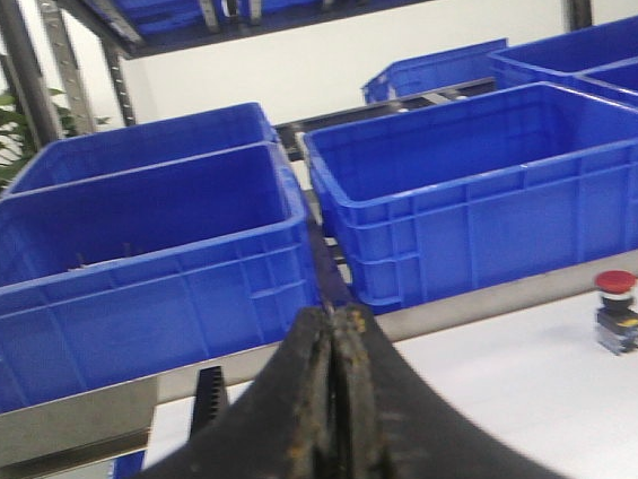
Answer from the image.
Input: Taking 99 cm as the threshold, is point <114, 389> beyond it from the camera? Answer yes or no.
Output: No
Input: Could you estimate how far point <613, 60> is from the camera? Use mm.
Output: 1245
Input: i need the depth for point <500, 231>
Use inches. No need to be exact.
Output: 26
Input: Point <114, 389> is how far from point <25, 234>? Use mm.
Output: 361
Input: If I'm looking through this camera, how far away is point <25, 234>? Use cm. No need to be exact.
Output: 86
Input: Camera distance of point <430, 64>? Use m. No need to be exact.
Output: 1.85
